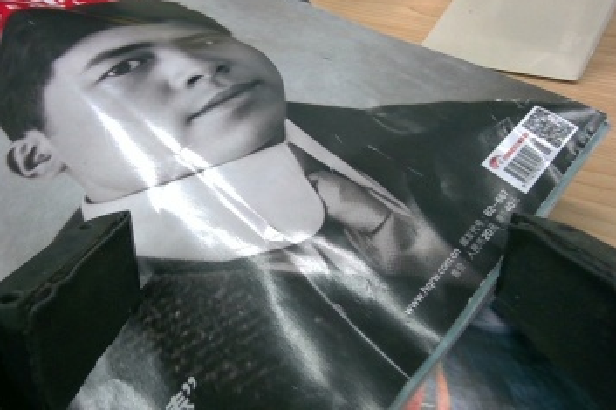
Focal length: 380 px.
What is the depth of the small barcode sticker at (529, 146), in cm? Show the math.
Physical size: about 1.5 cm
Edge pixels: (509, 131), (550, 163)
Size in pixels = sqrt((550 - 509)^2 + (163 - 131)^2) = 52 px
Depth = focal length * physical size / size in pixels = 380 * 1.5 / 52 = 11.0 cm
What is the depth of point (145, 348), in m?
0.09
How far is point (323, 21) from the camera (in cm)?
18.1
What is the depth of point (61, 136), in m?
0.13
